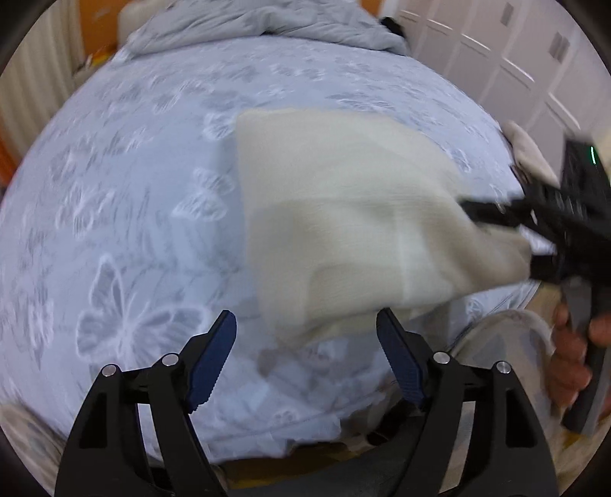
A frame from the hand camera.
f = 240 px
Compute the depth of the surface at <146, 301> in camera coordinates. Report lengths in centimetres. Roughly 17.2 cm from the viewpoint.
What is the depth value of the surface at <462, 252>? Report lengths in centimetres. Roughly 13.1 cm.
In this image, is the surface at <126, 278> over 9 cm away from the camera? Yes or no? yes
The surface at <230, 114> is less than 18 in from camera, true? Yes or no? yes
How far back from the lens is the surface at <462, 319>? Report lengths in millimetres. Close to 204 mm.
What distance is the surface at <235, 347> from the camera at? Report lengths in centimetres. Roughly 16.9 cm from the viewpoint.
